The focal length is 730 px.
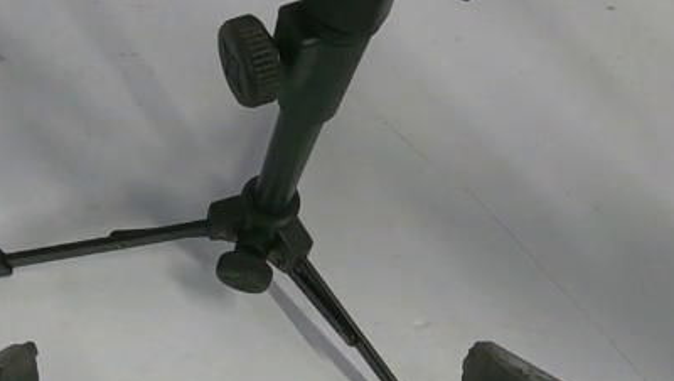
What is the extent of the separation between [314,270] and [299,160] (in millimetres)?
64

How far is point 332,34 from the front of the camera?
0.173m

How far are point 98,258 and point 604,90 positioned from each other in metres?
0.271

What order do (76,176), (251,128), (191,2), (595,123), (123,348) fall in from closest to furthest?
1. (123,348)
2. (76,176)
3. (251,128)
4. (191,2)
5. (595,123)

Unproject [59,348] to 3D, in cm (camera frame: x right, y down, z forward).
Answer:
(-11.1, 6.3, 27.7)

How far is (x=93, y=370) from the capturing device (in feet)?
0.906

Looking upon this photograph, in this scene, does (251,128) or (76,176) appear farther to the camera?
(251,128)

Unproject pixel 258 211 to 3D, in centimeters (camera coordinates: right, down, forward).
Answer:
(-3.0, 0.8, 27.2)

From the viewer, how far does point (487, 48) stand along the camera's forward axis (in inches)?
15.50

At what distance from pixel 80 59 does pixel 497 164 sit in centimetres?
20.5

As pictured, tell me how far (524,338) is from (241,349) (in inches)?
5.01

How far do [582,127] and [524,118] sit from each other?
0.030 meters

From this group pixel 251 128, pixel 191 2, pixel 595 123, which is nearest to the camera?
pixel 251 128

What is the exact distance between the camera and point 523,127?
1.238ft

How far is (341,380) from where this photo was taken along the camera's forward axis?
0.300 m

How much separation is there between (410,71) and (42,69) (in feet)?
0.581

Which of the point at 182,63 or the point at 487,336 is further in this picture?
the point at 182,63

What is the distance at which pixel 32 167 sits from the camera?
30.6 cm

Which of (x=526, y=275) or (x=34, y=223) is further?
(x=526, y=275)

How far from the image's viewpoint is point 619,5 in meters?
0.428

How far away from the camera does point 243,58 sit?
0.571 feet

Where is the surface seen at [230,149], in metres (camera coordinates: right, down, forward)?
(-0.050, -0.019, 0.333)

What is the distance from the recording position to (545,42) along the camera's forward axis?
0.404 m
